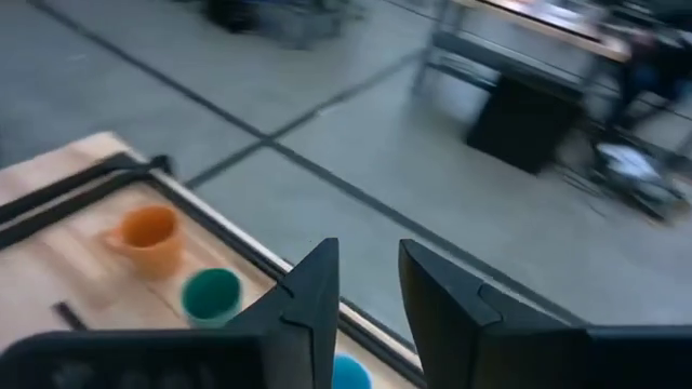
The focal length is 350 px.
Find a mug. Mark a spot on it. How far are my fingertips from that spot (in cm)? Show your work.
Where the fingertips would meet: at (378, 252), depth ≈ 10.9 cm
Mug: at (145, 238), depth ≈ 55.6 cm
Forward = object depth − fingertip depth = 55.6 − 10.9 = 44.7 cm
Right of the fingertips ≈ -32.5 cm
Down from the fingertips ≈ 5.5 cm
Distance = √(forward² + right² + down²) = √(44.7² + (-32.5)² + 5.5²) = 55.5 cm
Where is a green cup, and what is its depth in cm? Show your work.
Location: (212, 290)
Opposite edges: (182, 298), (241, 298)
Apparent size = 241 − 182 = 59 px
Actual size ≈ 7.7 cm
Depth = focal length × actual size / apparent size = 350 × 7.7 / 59 = 45.7 cm
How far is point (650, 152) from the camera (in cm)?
276.0
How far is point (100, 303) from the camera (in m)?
0.523
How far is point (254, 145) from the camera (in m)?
2.190
